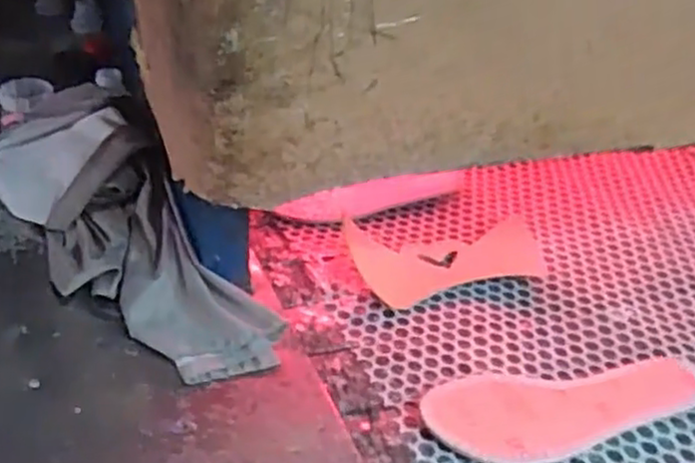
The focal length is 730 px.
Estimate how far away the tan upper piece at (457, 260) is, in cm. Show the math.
Edge pixels: (353, 264), (545, 261)
Physical span: about 18.6 cm
Span in pixels = sqrt((545 - 353)^2 + (264 - 261)^2) = 192 px
Depth = focal length * physical span / span in pixels = 730 * 18.6 / 192 = 70.7 cm
